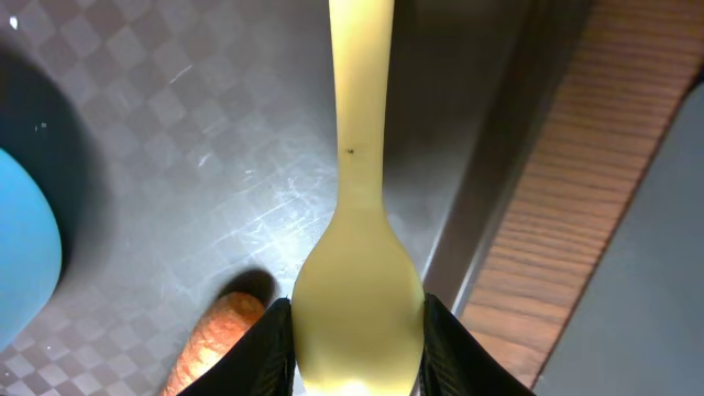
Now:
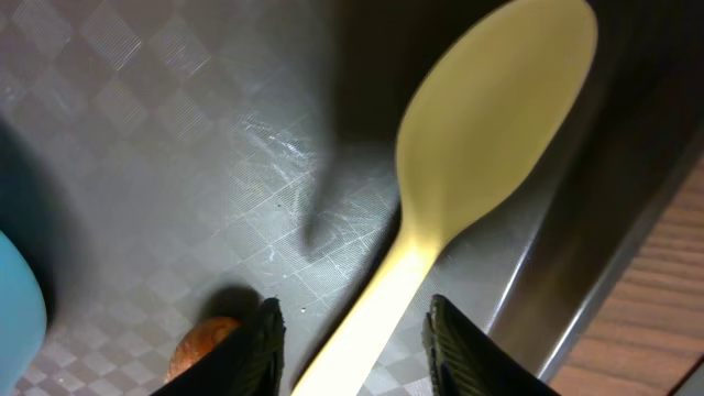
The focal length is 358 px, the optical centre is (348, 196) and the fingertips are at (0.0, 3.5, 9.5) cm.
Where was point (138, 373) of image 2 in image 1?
[125, 339]
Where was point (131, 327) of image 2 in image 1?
[132, 291]
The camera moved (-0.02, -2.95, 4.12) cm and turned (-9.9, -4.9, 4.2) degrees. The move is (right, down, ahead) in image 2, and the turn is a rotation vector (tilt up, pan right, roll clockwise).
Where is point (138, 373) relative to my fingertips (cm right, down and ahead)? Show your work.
In image 1: (125, 339)
Lens distortion: small
Corrected for the turn = (125, 339) rotated by (9.9, 4.9, -4.2) degrees = (183, 280)
Disparity in y = 280 - 373 = -93 px
Pixels from centre = 280 - 196 = 84 px
Depth = (focal length * move down - pixels from centre * move ahead) / disparity = (358 * (-2.95) - 84 * 4.12) / (-93) = (-1056.1 - 346.08) / (-93) = -1402.18 / (-93) = 15.1 cm
Right of the camera ≈ -9.0 cm
Down from the camera ≈ 7.5 cm
From the fingertips = (right, down, depth) - fingertips = (-9.0, 7.5, 15.1) - (0.0, 3.5, 9.5) = (-9.0, 4.0, 5.6) cm
If I closed now, would that point be between the fingertips? no
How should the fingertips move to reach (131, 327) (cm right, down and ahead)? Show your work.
In image 1: (132, 291)
Lens distortion: small
Corrected for the turn = (132, 291) rotated by (9.9, 4.9, -4.2) degrees = (183, 238)
Disparity in y = 238 - 327 = -89 px
Pixels from centre = 238 - 196 = 42 px
Depth = (focal length * move down - pixels from centre * move ahead) / disparity = (358 * (-2.95) - 42 * 4.12) / (-89) = (-1056.1 - 173.04) / (-89) = -1229.14 / (-89) = 13.8 cm
Right of the camera = (x - centre x) * depth / focal length = (131 - 348) * 13.8 / 358 = -8.4 cm
Down from the camera = (y - centre y) * depth / focal length = (327 - 196) * 13.8 / 358 = 5.0 cm
From the fingertips = (right, down, depth) - fingertips = (-8.4, 5.0, 13.8) - (0.0, 3.5, 9.5) = (-8.4, 1.5, 4.3) cm
If I closed now, would that point be between the fingertips? no
